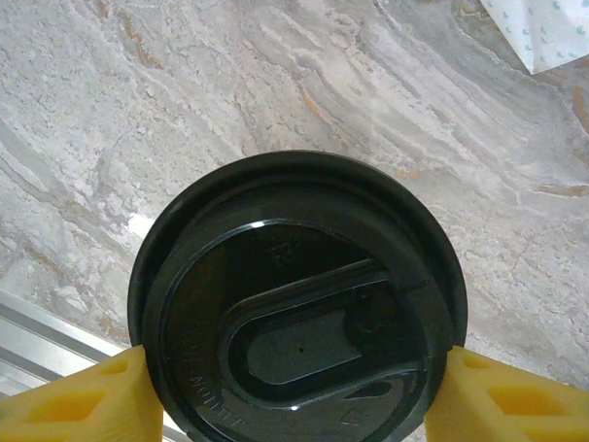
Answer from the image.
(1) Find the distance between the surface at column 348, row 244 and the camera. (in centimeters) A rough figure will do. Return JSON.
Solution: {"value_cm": 8}
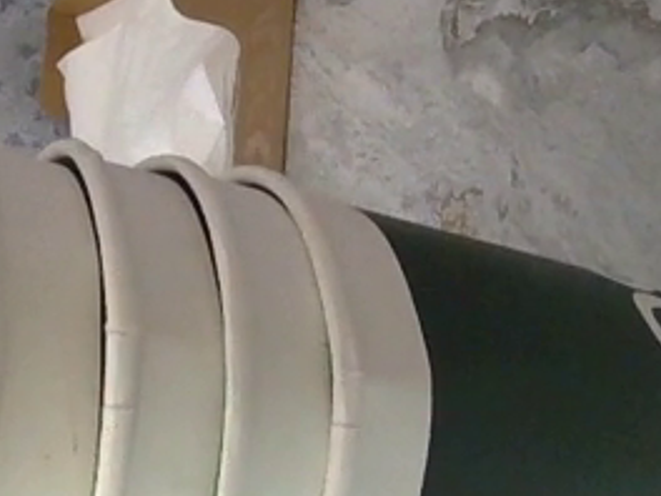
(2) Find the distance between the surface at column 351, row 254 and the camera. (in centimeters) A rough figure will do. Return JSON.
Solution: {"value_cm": 15}
